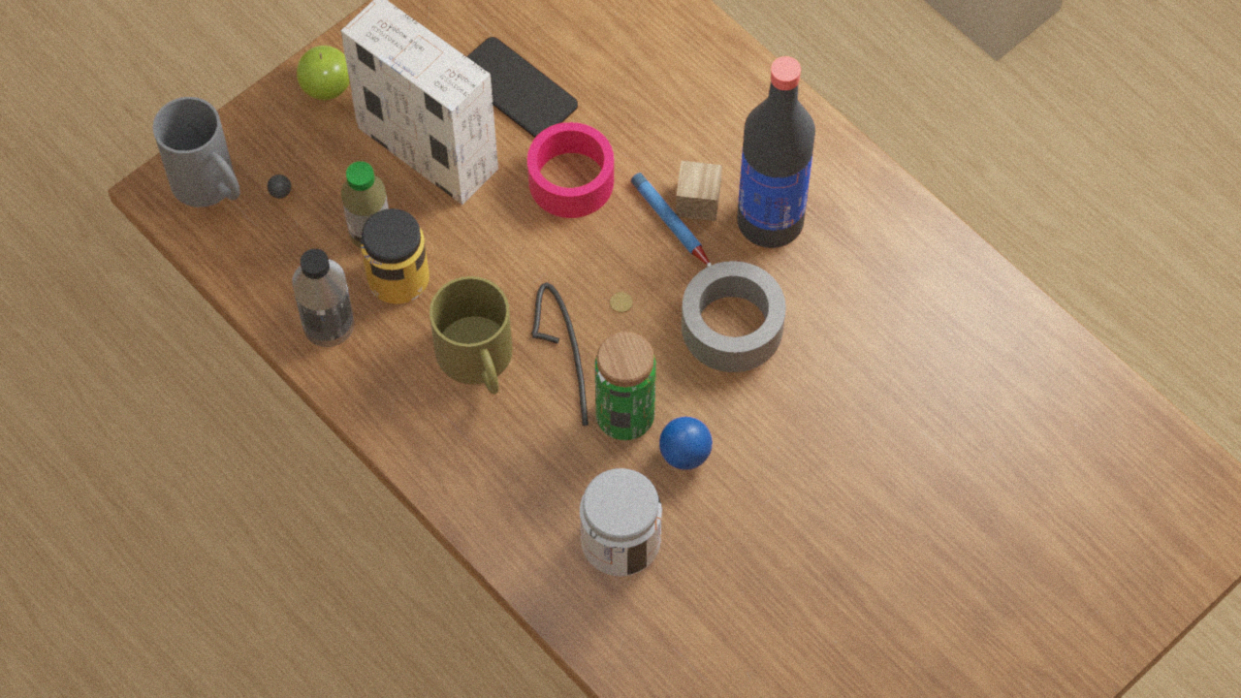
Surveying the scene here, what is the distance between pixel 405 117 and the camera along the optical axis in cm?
273.6

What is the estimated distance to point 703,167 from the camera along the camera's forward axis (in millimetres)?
2777

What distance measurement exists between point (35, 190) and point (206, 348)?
1.277 ft

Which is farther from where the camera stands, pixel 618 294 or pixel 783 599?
pixel 618 294

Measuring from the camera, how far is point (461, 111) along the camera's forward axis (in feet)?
8.72

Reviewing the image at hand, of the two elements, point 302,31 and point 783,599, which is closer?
point 783,599

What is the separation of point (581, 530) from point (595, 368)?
0.17 meters

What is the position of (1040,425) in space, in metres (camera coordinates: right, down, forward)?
(0.453, 0.082, 2.680)

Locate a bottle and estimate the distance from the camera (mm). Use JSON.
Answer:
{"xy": [776, 162], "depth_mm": 2622}

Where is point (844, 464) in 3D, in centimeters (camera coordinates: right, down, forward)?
(24.0, 12.4, 265.9)

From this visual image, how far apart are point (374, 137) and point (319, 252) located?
267 mm

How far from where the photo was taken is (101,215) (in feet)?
12.27

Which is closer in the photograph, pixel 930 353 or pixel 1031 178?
pixel 930 353

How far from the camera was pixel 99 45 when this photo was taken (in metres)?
3.88

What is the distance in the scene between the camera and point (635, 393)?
2569 millimetres

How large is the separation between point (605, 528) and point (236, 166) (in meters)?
0.66

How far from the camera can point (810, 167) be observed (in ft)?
8.77

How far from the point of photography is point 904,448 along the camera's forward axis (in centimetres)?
266.7
